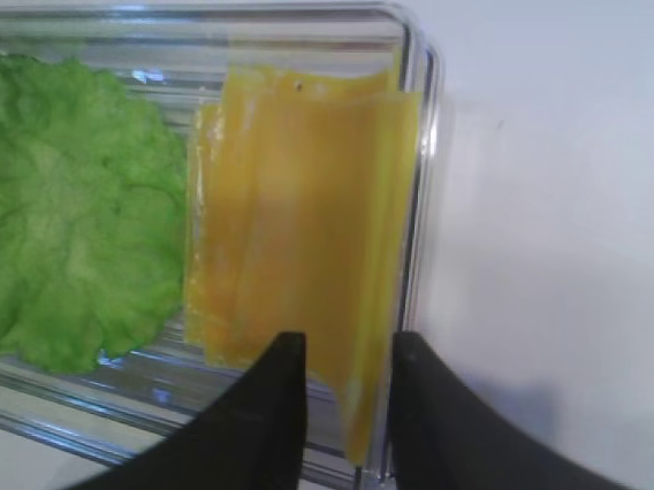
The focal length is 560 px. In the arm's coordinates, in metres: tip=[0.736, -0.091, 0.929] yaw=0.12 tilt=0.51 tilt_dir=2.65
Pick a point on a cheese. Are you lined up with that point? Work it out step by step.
Cheese: pixel (305, 230)
Spot straight below the gripper: (448, 309)
Offset right in the image ≈ -0.033 m
Offset up in the image ≈ 0.029 m
Image right, in the arm's axes = (cos(yaw), sin(yaw)) = (cos(0.12), sin(0.12)) = (0.993, 0.120)
Image up, in the arm's axes = (-sin(yaw), cos(yaw)) = (-0.120, 0.993)
Move = offset right * image right + offset up * image up = -0.033 * (0.993, 0.120) + 0.029 * (-0.120, 0.993) = (-0.036, 0.025) m
Goal = tip + move = (0.736, -0.091) + (-0.036, 0.025) = (0.700, -0.066) m
Distance to move = sqrt((-0.036)^2 + 0.025^2) = 0.044 m
Lined up (within 0.02 m)? 0.044 >= 0.02, so no
